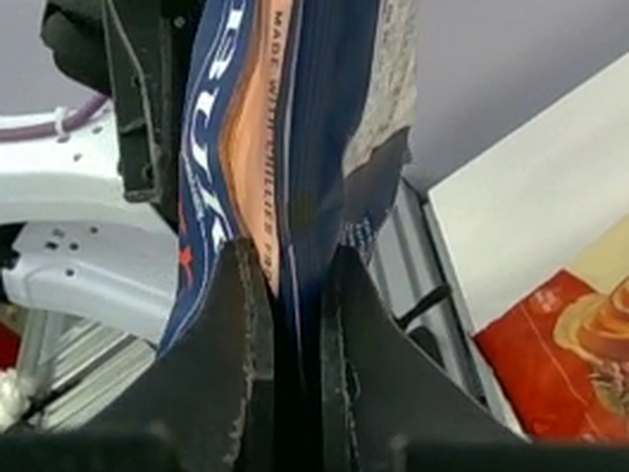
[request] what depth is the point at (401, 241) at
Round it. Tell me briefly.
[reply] That's 85cm.
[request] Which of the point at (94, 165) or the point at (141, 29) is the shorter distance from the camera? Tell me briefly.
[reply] The point at (141, 29), I think.
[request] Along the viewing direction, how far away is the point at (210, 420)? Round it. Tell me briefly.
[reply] It's 8cm away.
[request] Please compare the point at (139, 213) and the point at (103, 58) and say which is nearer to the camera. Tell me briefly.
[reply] I'd say the point at (103, 58).
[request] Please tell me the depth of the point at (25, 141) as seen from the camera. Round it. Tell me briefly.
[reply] Approximately 52cm.
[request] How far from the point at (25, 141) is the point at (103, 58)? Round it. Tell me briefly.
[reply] About 15cm apart.
